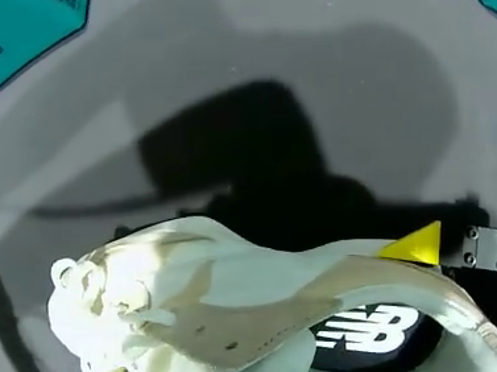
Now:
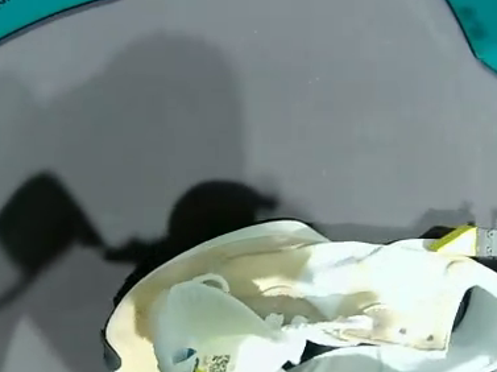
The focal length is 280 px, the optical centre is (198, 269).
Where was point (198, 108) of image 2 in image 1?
[130, 121]
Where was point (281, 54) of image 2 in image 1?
[202, 51]
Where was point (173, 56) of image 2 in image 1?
[115, 78]
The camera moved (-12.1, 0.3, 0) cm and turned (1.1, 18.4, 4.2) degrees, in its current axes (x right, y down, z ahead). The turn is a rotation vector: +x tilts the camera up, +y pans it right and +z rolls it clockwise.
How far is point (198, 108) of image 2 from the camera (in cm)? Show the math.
Match in image 1: (130, 121)
Lens distortion: too large to triangulate
Depth ≈ 16.7 cm
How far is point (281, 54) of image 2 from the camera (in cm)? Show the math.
Match in image 1: (202, 51)
Lens distortion: too large to triangulate
Depth ≈ 15.4 cm
